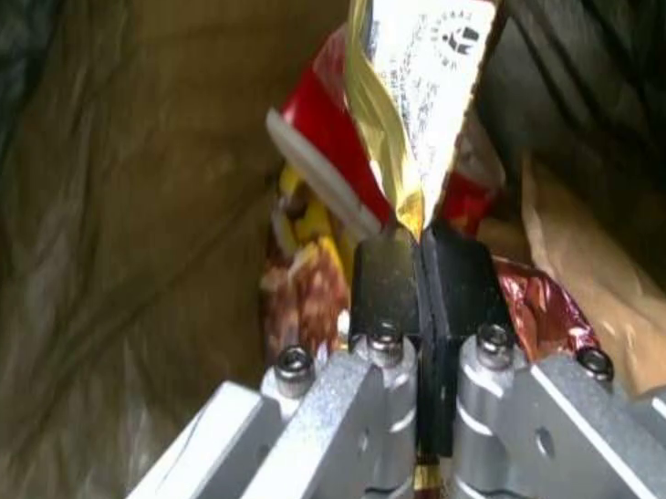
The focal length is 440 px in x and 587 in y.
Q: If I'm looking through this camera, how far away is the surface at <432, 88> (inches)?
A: 5.0 inches.
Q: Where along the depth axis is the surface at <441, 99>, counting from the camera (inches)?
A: 4.9 inches.
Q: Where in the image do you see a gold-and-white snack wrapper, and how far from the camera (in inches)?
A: <425, 63>, 5.0 inches
